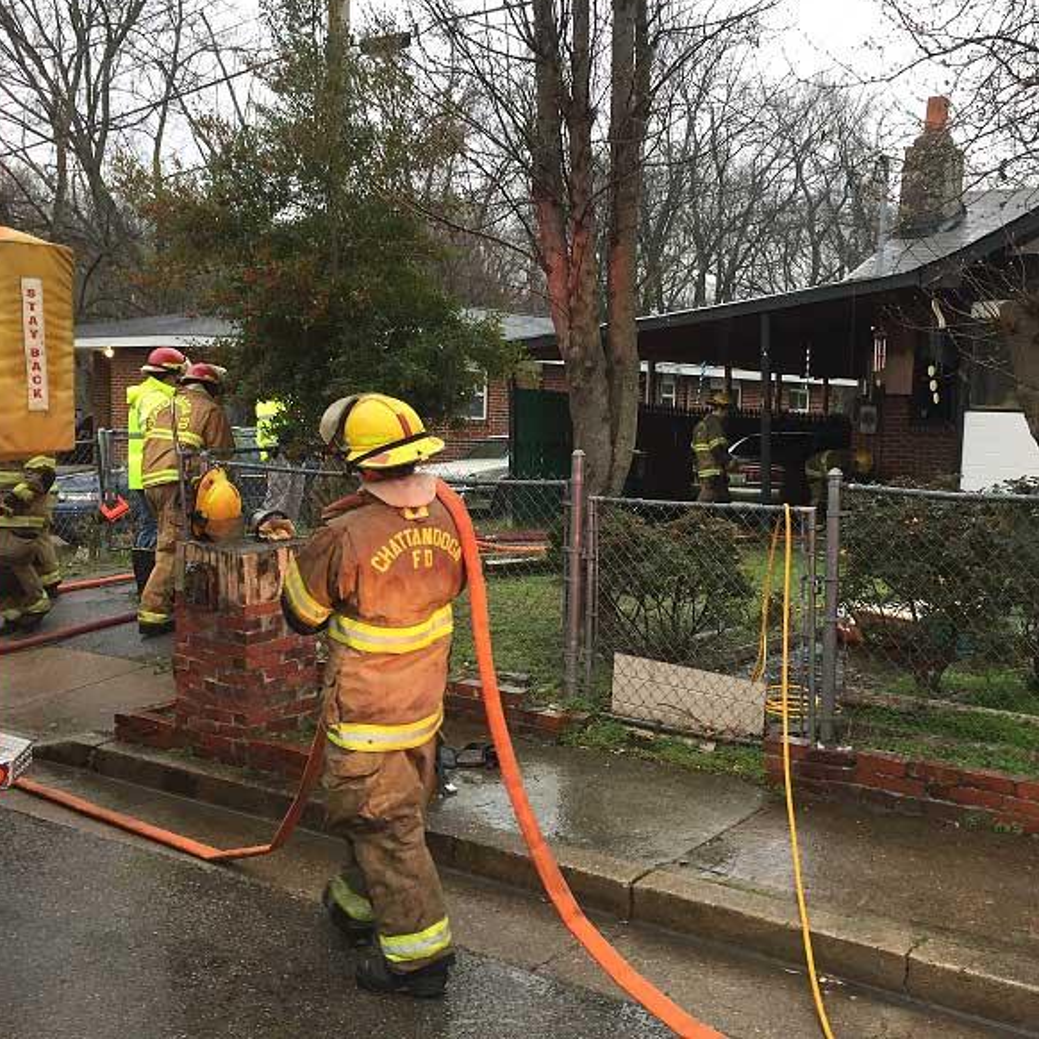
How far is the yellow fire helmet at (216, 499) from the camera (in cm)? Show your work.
Endpoints: (215, 465), (215, 543)
Actual size ≈ 36.4 cm
Apparent size = 543 - 465 = 78 px
Focal length ≈ 1190 px
Distance = focal length · actual size / apparent size = 1190 · 36.4 / 78 = 555.3 cm
